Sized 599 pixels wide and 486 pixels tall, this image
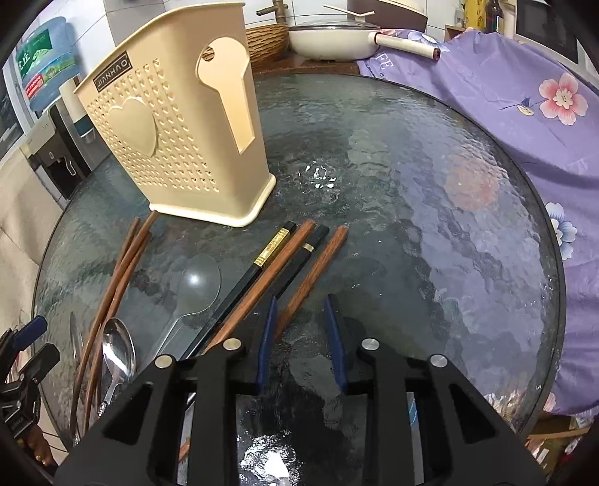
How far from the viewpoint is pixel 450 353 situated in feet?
0.342

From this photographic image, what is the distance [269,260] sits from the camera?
151mm

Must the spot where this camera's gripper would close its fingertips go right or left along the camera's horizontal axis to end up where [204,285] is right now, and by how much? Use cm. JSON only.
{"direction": "left", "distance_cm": 6.8}

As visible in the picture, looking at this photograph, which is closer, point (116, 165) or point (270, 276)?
point (270, 276)

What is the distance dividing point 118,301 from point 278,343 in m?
0.136

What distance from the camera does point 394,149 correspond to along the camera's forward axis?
0.220 metres

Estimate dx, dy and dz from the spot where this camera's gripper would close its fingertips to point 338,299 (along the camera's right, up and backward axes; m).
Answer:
(0.023, 0.002, -0.007)

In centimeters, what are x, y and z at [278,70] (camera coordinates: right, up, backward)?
(-5.7, 46.9, -50.5)

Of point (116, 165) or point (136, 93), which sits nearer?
point (136, 93)

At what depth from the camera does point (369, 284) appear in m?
0.139

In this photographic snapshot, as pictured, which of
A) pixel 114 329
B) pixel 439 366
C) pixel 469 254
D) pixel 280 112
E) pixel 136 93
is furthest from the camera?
pixel 280 112

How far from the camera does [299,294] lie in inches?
5.32

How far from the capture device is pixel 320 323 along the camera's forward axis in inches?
5.07

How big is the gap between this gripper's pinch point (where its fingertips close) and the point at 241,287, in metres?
0.041

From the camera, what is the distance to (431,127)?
0.247m

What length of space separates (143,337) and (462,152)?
367 mm

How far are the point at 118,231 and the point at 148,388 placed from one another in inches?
8.92

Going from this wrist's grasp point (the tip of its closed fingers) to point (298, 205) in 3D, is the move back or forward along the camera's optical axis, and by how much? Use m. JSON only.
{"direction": "forward", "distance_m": 0.056}

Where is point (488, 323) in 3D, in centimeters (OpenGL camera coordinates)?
(12.6, -5.4, -10.8)

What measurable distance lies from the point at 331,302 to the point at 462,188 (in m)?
0.174

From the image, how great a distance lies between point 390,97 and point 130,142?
0.387 metres

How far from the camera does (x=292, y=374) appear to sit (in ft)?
0.370

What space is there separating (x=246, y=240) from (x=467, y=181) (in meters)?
0.218

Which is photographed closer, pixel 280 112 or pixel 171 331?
pixel 171 331

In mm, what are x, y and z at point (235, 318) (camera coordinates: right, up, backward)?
(-38, -45, -127)

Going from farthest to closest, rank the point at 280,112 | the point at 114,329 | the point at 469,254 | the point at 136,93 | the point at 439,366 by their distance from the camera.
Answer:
the point at 280,112 > the point at 469,254 > the point at 114,329 > the point at 136,93 > the point at 439,366

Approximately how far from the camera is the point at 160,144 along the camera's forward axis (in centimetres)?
12.3
